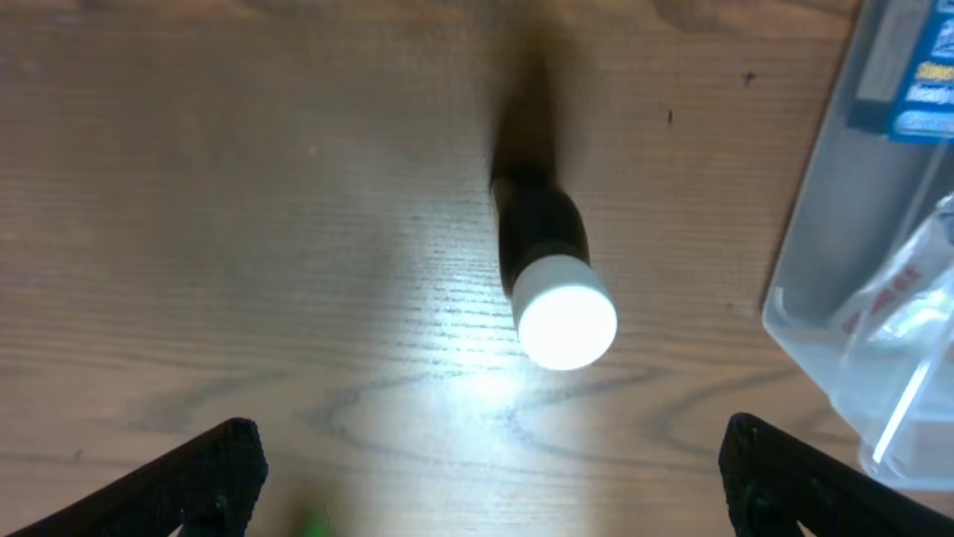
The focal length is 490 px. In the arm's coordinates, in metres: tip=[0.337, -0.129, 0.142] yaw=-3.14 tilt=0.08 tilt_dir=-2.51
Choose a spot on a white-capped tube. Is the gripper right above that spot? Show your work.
White-capped tube: at (559, 291)
Going straight down, the gripper lands at: (459, 213)
Gap right in the picture ~ 0.025 m
Gap up in the picture ~ 0.009 m (measured parallel to the ground, though from here the point appears below the landing spot)
Picture right, in the arm's axes = (cos(yaw), sin(yaw)) = (cos(-3.14), sin(-3.14)) = (-1.000, -0.002)
Picture up, in the arm's axes = (-sin(yaw), cos(yaw)) = (0.002, -1.000)
Move = gap right * picture right + gap up * picture up = 0.025 * (-1.000, -0.002) + 0.009 * (0.002, -1.000) = (-0.025, -0.009) m
Goal = tip + move = (0.337, -0.129) + (-0.025, -0.009) = (0.312, -0.138) m
Distance to move = sqrt((-0.025)**2 + (-0.009)**2) = 0.027 m
Lined up (within 0.02 m)? 0.027 >= 0.02, so no
